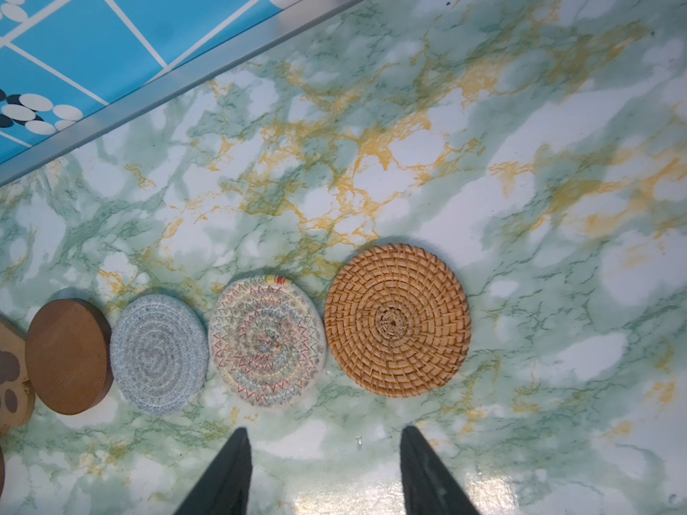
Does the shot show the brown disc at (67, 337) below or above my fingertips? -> Above
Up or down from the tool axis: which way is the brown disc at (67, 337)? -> Down
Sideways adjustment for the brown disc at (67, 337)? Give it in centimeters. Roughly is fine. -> Left: 24 centimeters
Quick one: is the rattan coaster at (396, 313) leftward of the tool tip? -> No
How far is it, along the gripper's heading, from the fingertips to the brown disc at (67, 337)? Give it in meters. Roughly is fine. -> 0.17 meters
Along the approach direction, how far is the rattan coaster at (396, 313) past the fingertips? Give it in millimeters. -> 128 millimeters
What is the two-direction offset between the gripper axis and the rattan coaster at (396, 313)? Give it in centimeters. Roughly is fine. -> Right: 6 centimeters, down: 4 centimeters
